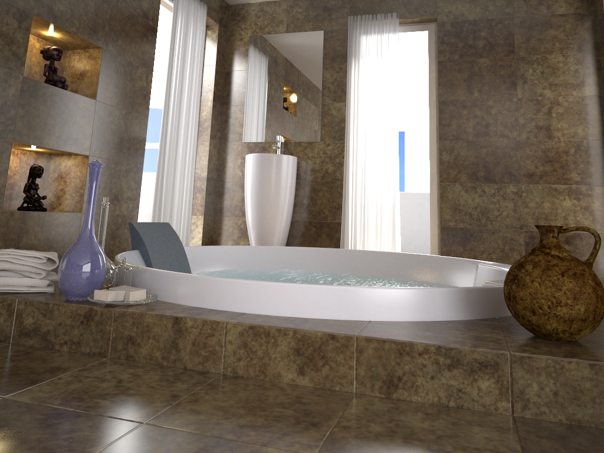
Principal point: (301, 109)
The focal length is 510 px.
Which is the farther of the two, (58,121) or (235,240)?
(235,240)

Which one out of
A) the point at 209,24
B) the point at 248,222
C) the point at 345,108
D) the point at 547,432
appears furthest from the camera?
the point at 209,24

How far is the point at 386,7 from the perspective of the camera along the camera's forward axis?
4749 mm

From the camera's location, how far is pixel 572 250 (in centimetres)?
389

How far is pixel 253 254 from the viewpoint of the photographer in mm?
2950

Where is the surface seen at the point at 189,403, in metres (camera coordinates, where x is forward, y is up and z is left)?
(1.06, -0.61, 0.23)

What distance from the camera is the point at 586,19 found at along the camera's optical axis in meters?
4.21

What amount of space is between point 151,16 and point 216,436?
11.2 feet

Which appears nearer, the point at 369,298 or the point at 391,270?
the point at 369,298

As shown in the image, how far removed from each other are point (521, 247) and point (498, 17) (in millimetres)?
1923

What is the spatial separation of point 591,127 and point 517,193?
0.78 m

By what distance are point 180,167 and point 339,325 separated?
10.2 feet

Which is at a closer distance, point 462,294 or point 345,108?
point 462,294

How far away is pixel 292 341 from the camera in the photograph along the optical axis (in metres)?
1.23

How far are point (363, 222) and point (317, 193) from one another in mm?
490

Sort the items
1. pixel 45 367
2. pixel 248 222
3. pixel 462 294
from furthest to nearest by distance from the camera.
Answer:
pixel 248 222 → pixel 462 294 → pixel 45 367

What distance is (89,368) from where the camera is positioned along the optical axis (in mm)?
1263

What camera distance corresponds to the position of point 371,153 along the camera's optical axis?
4.47 m

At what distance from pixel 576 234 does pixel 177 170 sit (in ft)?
10.4

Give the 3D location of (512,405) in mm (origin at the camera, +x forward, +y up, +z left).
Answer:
(1070, -622, -442)

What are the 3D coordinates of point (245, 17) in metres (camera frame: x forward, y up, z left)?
(5.18, 0.93, 0.58)

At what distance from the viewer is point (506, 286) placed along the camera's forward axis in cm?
128

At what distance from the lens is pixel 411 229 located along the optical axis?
22.1 ft
